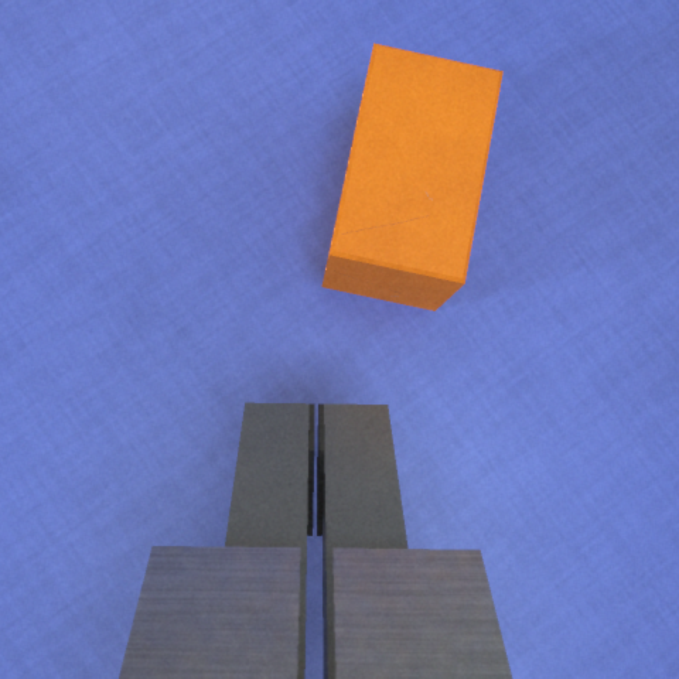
range to the block from gripper tips: 6.4 centimeters
in-plane offset from the tool axis to pixel (266, 81): left: 1.4 centimeters and up: 5.5 centimeters
pixel (37, 597) side-to-side offset from the jaws: left: 6.9 centimeters
pixel (37, 597) distance from viewpoint: 19.0 centimeters
